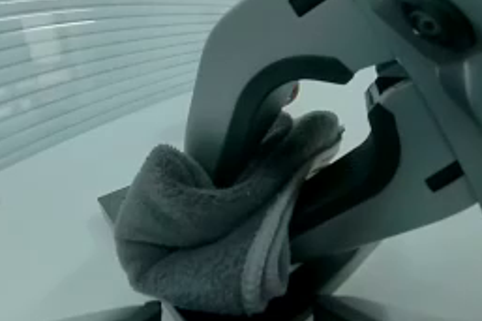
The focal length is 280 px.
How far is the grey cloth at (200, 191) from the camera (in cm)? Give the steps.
Real span ≈ 6.7 cm
Edge pixels: (139, 169), (287, 223)
Span in pixels = sqrt((287 - 139)^2 + (223 - 169)^2) = 158 px
Distance = focal length * real span / span in pixels = 280 * 6.7 / 158 = 11.9 cm
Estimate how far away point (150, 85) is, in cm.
51.8
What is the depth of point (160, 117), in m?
0.437
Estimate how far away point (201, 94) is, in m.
0.118
